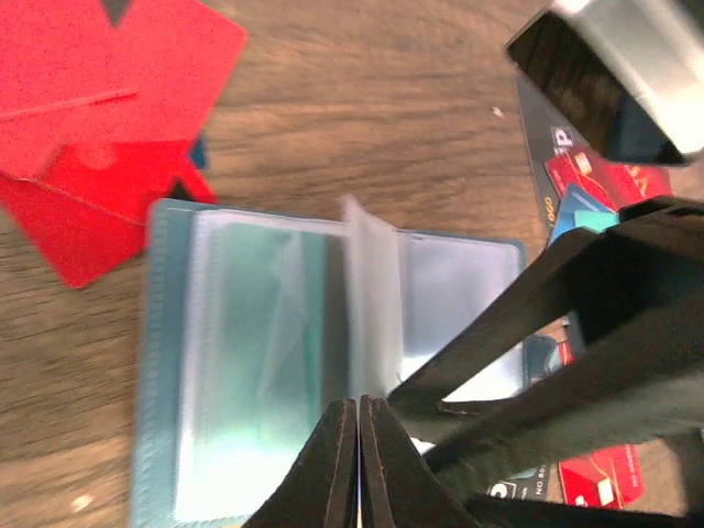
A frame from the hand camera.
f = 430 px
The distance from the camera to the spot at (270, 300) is 0.15 m.
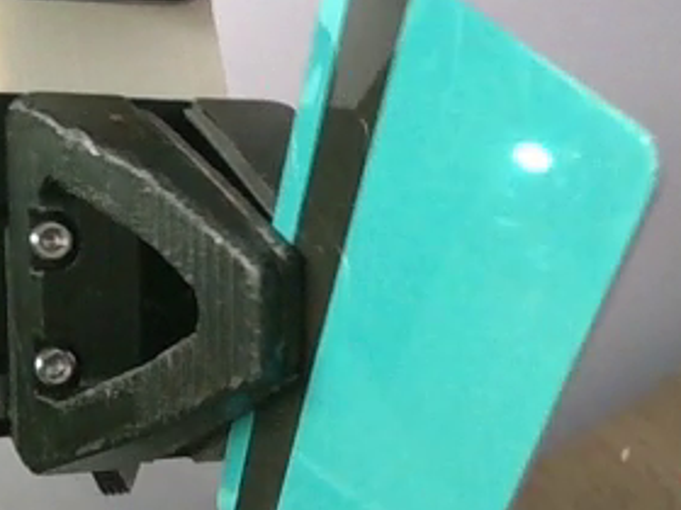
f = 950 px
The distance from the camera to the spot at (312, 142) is 0.11 m.
